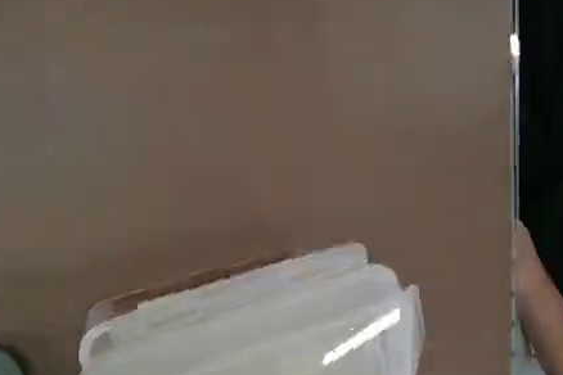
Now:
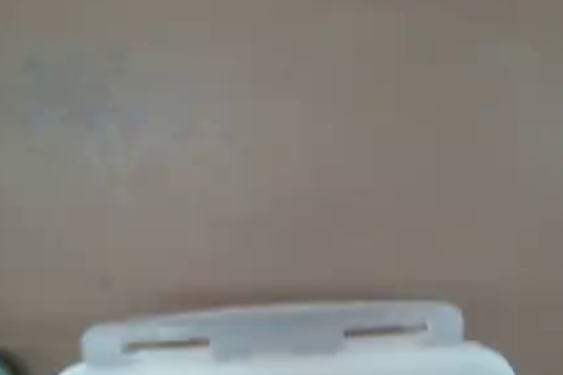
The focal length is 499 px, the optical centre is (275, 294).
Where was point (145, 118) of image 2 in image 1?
[80, 134]
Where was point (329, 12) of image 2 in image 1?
[207, 31]
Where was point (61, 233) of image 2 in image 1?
[29, 238]
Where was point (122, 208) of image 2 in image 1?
[77, 209]
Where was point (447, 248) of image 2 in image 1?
[321, 195]
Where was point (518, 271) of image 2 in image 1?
[370, 202]
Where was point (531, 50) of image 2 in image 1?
[352, 45]
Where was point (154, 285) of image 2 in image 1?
[115, 265]
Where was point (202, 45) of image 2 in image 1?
[114, 69]
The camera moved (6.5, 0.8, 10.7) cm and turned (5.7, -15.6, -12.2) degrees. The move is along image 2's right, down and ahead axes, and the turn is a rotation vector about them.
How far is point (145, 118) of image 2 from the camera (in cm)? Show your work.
Match in image 1: (80, 134)
Lens distortion: small
With the camera's turn undone = (80, 134) rotated by (-5.7, 15.6, 12.2) degrees = (256, 174)
Disparity in x = 256 − 145 = 111 px
Pixels from centre = 256 − 275 = -19 px
Depth = (focal length × move right − pixels from centre × move ahead) / disparity = (499 × 6.5 − (-19) × 10.7) / 111 = (3243.5 − (-203.3)) / 111 = 3446.8 / 111 = 31.1 cm
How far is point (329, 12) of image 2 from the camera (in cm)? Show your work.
Match in image 1: (207, 31)
Lens distortion: small
With the camera's turn undone = (207, 31) rotated by (-5.7, 15.6, 12.2) degrees = (393, 94)
Disparity in y = 94 − 12 = 82 px
Pixels from centre = 94 − 294 = -200 px
Depth = (focal length × move down − pixels from centre × move ahead) / disparity = (499 × 0.8 − (-200) × 10.7) / 82 = (399.2 − (-2140)) / 82 = 2539.2 / 82 = 31.0 cm
